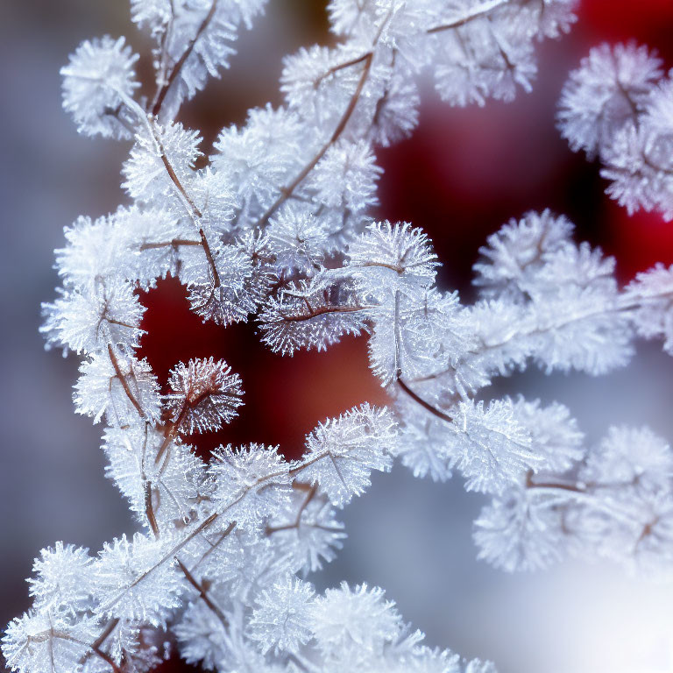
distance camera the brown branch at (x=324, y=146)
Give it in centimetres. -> Approximately 10.6 centimetres
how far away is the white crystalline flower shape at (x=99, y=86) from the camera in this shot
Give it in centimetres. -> Approximately 10.1 centimetres
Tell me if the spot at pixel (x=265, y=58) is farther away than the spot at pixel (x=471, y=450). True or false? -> True
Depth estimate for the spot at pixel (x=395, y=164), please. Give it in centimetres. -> Approximately 12.4 centimetres
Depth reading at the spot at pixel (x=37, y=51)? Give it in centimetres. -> Approximately 12.1 centimetres
